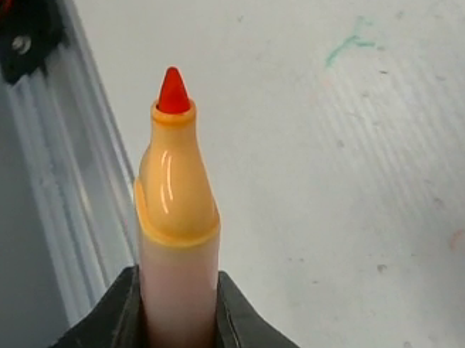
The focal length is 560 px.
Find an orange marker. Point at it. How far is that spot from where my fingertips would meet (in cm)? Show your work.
Where the fingertips would meet: at (179, 249), depth ≈ 14.9 cm
Orange marker: at (176, 207), depth ≈ 9.2 cm
Ahead = object depth − fingertip depth = 9.2 − 14.9 = -5.7 cm
Right of the fingertips ≈ 0.0 cm
Down from the fingertips ≈ -1.4 cm
Total distance = √(ahead² + right² + down²) = √((-5.7)² + 0.0² + (-1.4)²) = 5.9 cm
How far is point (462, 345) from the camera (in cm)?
21.1
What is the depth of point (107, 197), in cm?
35.1
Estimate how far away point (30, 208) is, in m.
0.41
